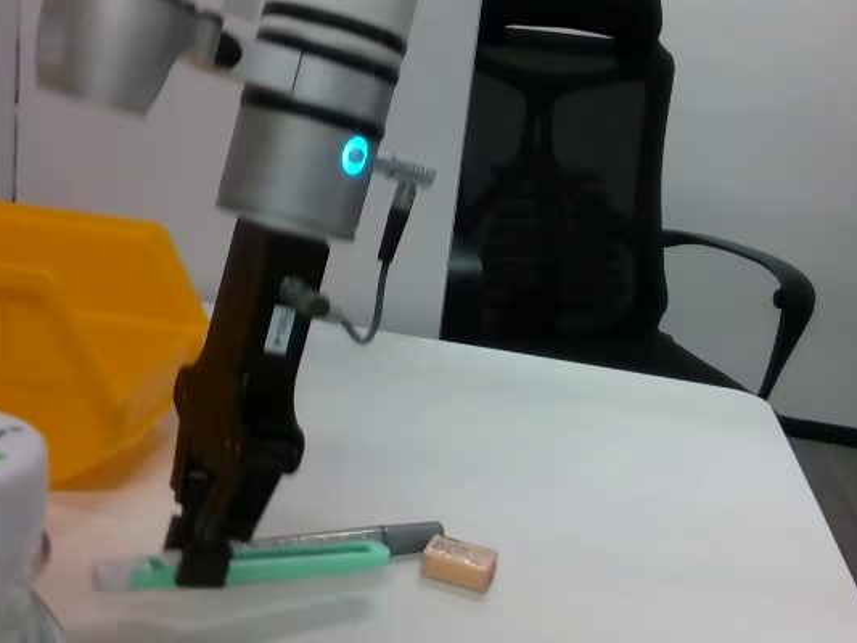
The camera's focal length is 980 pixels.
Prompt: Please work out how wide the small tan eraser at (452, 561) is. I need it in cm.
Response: about 1.9cm

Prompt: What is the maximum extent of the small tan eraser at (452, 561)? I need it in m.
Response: about 0.034m

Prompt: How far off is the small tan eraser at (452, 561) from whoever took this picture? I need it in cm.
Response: about 45.3cm

